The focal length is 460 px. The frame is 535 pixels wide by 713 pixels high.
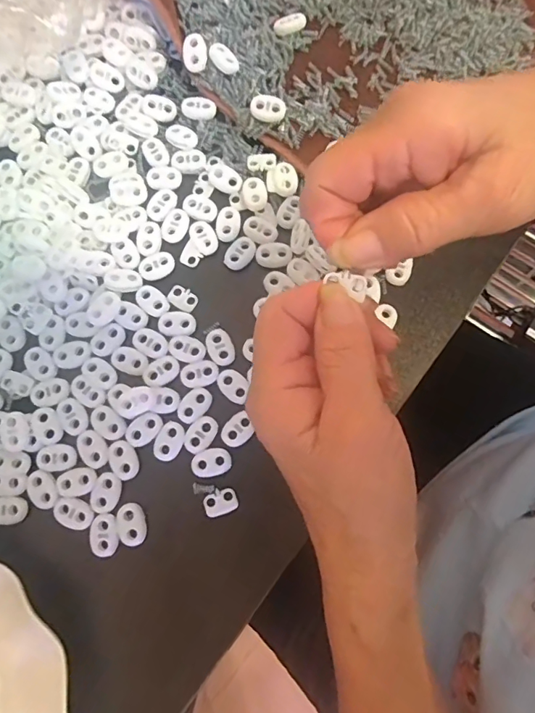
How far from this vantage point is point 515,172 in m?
0.161

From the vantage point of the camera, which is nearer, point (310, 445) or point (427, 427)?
point (310, 445)

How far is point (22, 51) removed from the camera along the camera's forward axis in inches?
12.56

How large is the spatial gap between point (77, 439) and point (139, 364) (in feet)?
0.182

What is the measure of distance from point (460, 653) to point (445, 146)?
26.5 cm

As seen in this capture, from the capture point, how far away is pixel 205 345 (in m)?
0.279

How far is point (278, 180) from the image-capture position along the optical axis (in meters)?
0.294

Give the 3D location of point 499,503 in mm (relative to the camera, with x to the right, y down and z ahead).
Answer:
(157, 100, 313)

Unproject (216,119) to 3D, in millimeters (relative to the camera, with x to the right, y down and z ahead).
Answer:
(-34, -159, 310)

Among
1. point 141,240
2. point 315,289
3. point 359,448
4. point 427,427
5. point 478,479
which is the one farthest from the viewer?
point 427,427

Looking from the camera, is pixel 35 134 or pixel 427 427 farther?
pixel 427 427

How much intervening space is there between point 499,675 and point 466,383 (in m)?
0.339

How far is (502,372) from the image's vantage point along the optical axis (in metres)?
0.504

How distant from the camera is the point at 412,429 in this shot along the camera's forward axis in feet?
1.712

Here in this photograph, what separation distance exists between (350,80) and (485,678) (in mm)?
357

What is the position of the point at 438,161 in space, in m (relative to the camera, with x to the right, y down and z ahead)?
(0.062, -0.071, 0.168)

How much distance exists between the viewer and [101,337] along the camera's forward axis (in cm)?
28.1

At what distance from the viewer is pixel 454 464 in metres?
0.391

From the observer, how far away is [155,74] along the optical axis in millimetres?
310

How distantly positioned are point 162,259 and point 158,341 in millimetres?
53

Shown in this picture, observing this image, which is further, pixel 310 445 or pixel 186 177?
pixel 186 177

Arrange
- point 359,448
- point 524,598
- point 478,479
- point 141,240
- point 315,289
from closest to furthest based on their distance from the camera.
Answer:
1. point 359,448
2. point 315,289
3. point 524,598
4. point 141,240
5. point 478,479

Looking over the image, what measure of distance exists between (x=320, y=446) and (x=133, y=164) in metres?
0.237
